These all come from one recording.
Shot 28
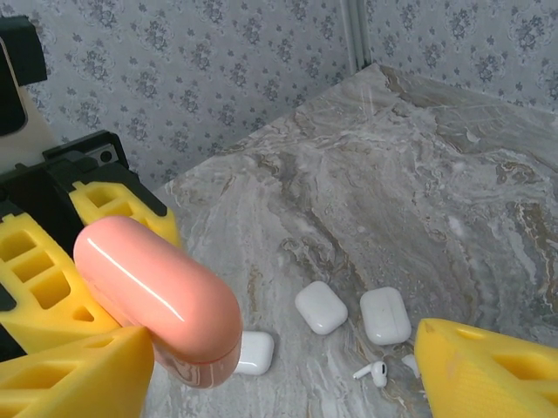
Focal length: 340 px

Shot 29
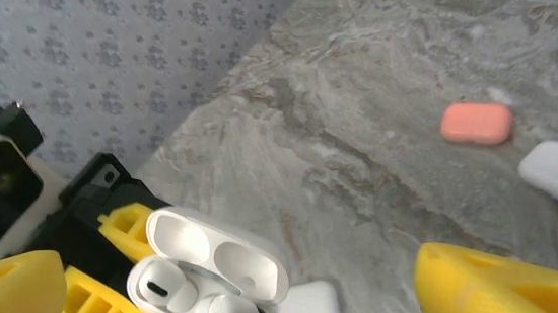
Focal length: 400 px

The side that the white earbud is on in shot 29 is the left.
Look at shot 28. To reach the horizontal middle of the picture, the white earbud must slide left.
